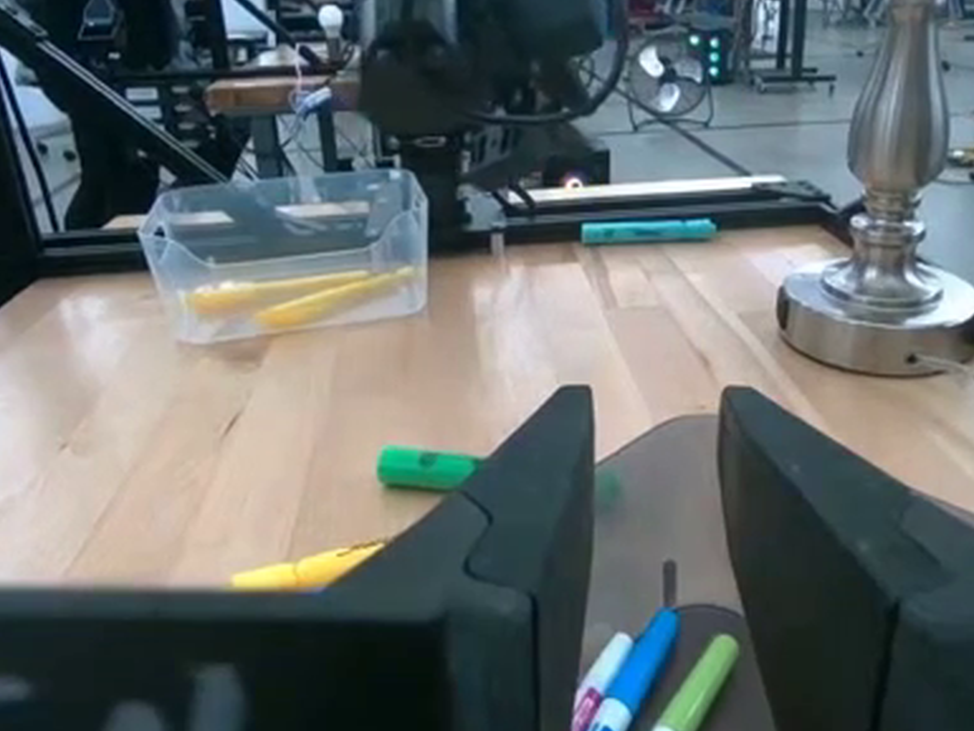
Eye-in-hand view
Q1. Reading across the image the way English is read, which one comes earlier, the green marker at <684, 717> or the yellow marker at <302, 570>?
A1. the yellow marker

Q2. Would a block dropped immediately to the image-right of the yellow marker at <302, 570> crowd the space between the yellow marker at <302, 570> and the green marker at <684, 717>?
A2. yes

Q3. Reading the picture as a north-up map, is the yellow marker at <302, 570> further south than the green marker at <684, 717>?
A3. no

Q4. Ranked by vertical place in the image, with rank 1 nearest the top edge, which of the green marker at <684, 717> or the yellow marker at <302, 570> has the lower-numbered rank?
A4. the yellow marker

